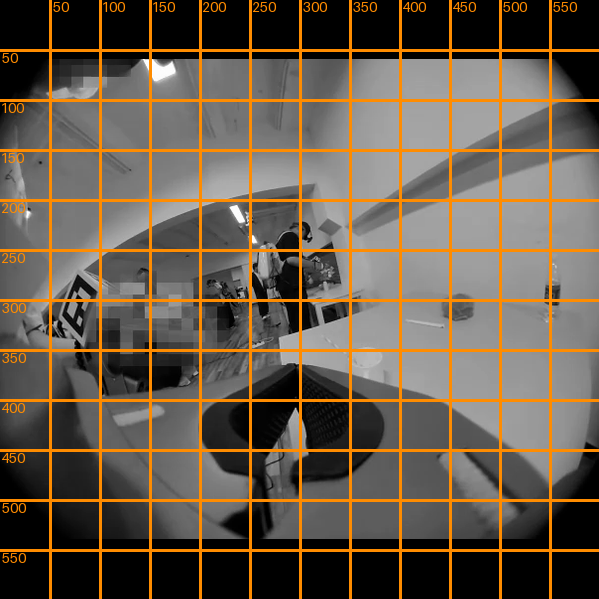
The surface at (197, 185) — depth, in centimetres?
132

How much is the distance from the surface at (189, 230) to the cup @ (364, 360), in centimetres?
541

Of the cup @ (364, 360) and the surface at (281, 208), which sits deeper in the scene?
surface at (281, 208)

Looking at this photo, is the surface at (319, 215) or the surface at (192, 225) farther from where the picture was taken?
surface at (192, 225)

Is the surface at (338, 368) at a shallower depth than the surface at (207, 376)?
Yes.

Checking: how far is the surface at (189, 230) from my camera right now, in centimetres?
376

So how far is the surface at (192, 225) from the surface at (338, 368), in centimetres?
510

